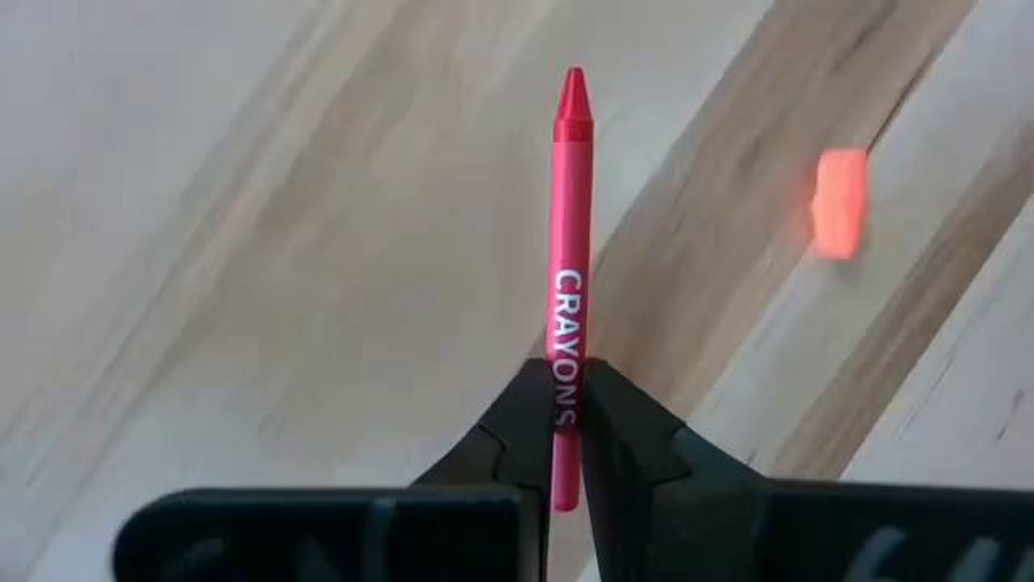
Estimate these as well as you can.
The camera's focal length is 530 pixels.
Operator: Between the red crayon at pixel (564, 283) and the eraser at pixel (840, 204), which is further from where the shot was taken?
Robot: It would be the eraser.
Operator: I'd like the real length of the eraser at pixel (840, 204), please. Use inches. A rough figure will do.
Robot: Probably 1 in.
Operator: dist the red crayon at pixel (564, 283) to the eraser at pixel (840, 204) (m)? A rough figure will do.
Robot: It comes to 0.08 m.
